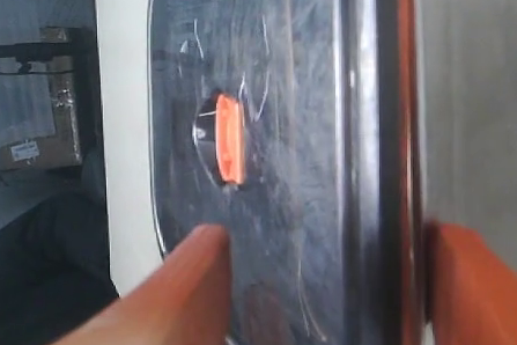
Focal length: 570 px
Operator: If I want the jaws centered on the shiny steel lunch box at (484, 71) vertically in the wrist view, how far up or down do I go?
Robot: Up by 3.3 centimeters
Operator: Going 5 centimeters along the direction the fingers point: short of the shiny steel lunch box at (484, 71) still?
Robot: No
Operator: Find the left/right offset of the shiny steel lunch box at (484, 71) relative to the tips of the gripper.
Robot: Right by 3.7 centimeters
